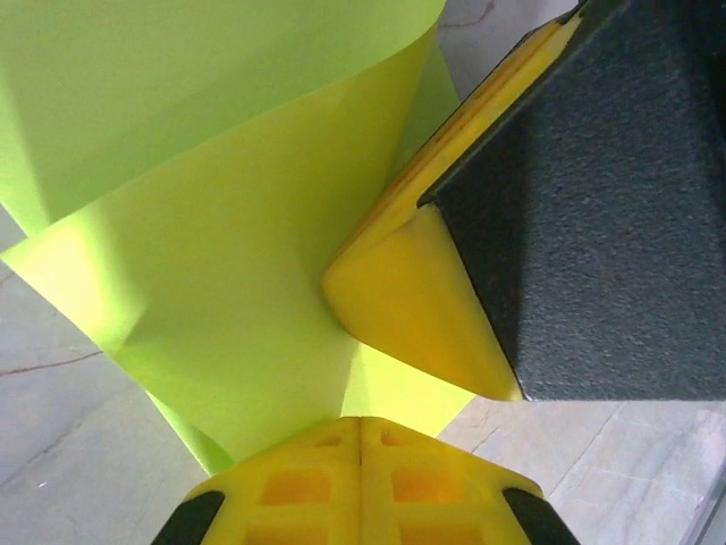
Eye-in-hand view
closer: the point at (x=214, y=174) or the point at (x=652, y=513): point at (x=214, y=174)
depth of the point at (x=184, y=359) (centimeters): 7.9
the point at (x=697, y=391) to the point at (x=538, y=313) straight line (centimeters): 2.5
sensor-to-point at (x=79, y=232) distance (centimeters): 6.8
